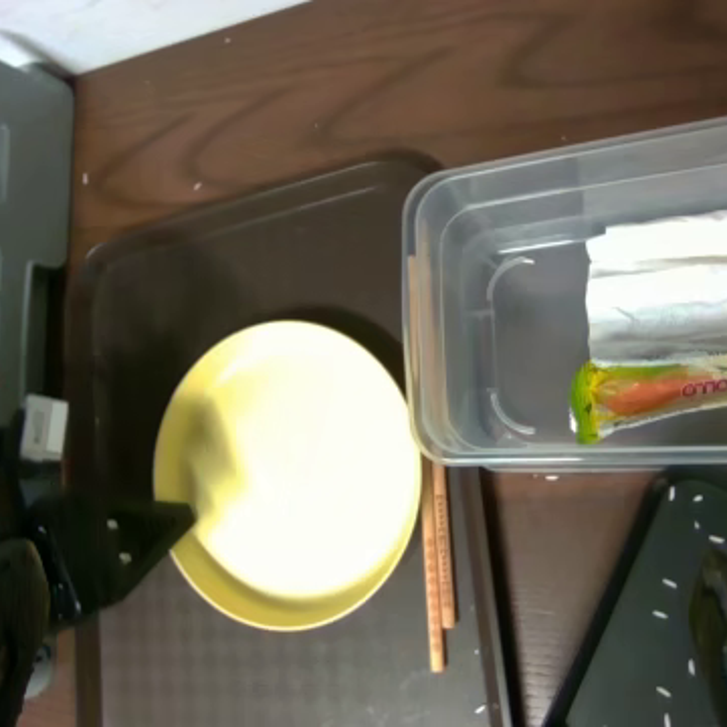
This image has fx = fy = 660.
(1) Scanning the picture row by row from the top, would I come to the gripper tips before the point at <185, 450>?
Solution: No.
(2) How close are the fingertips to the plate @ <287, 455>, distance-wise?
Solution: Estimated at 327 millimeters.
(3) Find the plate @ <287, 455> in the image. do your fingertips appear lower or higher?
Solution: The fingertips are lower in the image.
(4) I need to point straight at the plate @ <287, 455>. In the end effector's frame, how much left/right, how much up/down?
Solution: Move the gripper 48 millimeters to the left and 157 millimeters down.
